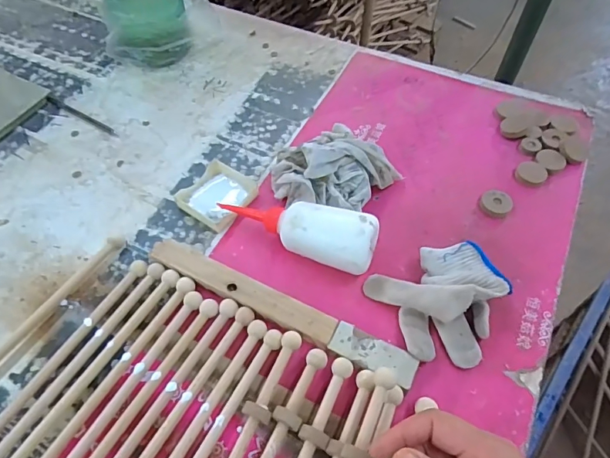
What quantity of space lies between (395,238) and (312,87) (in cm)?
28.0

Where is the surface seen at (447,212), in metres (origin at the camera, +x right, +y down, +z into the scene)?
(0.168, -0.019, 0.525)

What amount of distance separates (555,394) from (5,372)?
2.262 feet

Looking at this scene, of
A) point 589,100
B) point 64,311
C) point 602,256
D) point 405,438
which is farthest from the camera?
point 589,100

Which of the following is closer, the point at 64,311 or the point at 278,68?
the point at 64,311

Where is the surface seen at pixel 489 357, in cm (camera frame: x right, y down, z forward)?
(17.4, 12.1, 42.1)

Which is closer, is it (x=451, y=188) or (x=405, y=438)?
(x=405, y=438)

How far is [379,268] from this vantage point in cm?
47.6

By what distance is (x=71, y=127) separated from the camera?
0.609 m

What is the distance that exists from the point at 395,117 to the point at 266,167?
19.6 centimetres

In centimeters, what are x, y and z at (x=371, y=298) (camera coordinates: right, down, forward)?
(6.9, 7.2, 46.0)

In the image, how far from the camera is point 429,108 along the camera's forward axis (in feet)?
2.060

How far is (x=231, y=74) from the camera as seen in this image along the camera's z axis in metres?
0.671

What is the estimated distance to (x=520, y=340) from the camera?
43.5 centimetres

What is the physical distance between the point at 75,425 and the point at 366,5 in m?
1.282

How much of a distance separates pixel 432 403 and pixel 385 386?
0.048 metres

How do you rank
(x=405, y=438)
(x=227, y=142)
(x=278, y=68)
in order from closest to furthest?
1. (x=405, y=438)
2. (x=227, y=142)
3. (x=278, y=68)

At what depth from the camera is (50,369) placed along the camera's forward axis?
1.374 feet

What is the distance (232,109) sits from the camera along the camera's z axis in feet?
2.065

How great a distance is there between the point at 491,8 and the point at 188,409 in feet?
6.421

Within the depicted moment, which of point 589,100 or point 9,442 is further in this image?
point 589,100

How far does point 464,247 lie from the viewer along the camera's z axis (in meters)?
0.458

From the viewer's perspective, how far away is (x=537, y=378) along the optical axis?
16.21 inches
